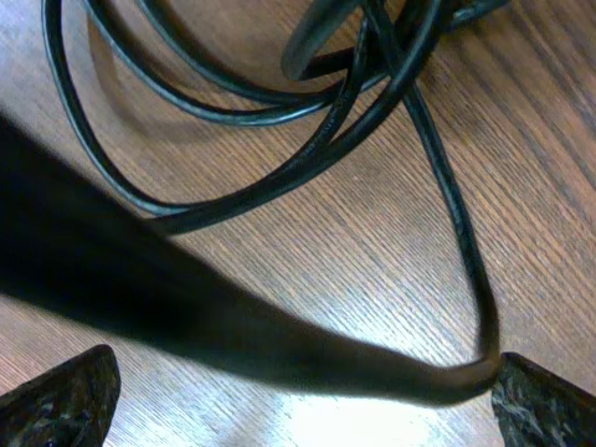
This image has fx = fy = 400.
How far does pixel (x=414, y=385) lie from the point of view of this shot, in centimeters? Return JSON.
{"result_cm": 17.2}
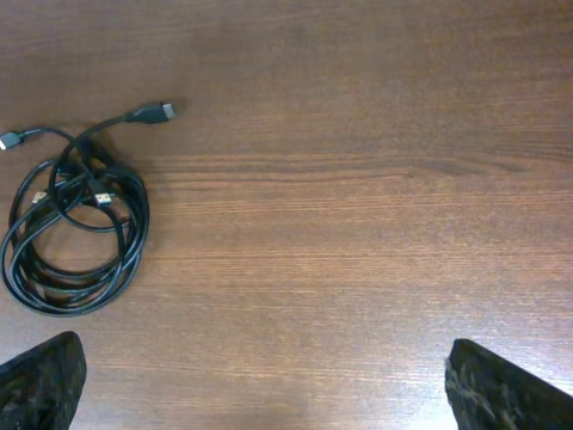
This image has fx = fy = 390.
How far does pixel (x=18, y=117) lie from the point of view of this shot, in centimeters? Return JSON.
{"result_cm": 41.8}
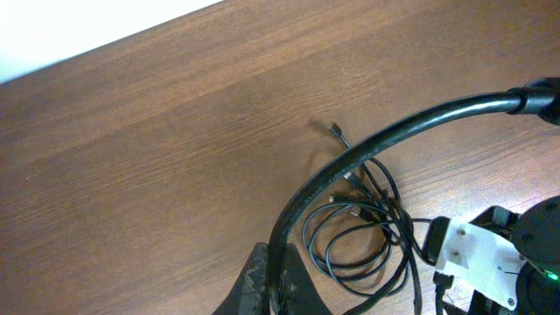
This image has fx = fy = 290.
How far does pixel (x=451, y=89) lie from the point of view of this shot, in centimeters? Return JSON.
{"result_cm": 45.8}
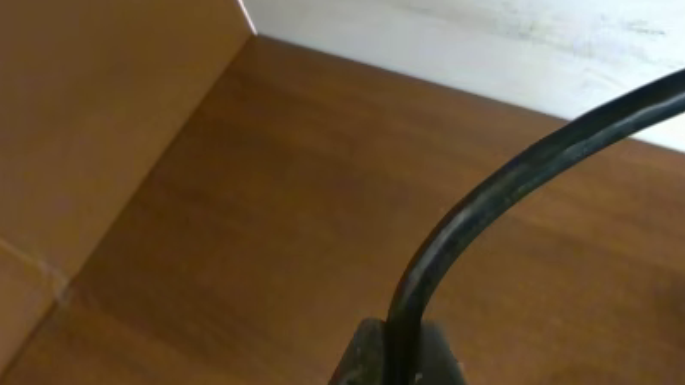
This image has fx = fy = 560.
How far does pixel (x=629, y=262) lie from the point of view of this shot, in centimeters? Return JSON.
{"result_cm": 57.4}
